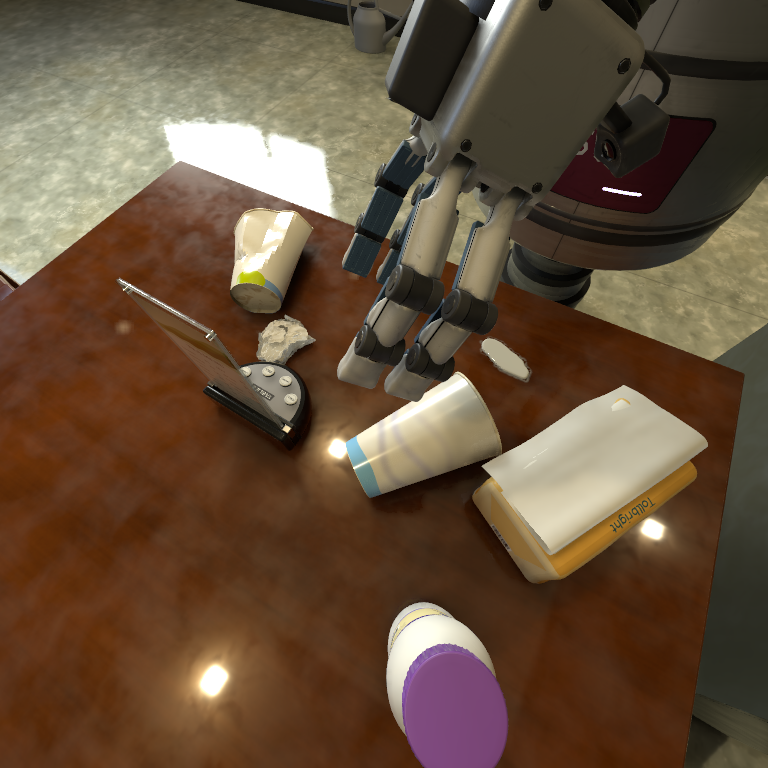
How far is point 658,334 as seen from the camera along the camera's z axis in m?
1.353

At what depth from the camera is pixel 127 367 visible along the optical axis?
0.457 metres

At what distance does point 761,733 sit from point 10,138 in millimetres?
3533

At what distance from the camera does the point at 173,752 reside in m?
0.294

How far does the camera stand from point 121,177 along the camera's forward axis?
6.095ft

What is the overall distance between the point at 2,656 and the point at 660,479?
22.47 inches

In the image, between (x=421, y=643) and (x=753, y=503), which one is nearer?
(x=421, y=643)

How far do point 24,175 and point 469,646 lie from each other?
2.771 metres

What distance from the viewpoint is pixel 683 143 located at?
0.327m

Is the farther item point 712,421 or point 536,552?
point 712,421

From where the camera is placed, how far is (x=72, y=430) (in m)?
0.421

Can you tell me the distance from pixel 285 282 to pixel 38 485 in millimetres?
342

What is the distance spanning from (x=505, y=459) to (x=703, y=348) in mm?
1439

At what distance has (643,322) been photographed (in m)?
1.379

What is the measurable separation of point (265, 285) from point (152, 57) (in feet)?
10.216

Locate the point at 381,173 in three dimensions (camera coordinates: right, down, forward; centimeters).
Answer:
(-0.2, -13.4, 23.8)

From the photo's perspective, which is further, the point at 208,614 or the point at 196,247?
the point at 196,247

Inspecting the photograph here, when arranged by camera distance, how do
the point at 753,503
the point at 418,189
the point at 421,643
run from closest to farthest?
the point at 421,643
the point at 418,189
the point at 753,503

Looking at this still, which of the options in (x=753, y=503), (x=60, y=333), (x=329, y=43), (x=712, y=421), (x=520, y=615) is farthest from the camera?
(x=329, y=43)

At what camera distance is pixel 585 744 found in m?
0.289

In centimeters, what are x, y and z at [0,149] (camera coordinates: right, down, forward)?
(-203.7, -124.5, 199.7)

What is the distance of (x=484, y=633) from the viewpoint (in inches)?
12.74

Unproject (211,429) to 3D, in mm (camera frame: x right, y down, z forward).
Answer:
(-191, 50, 417)
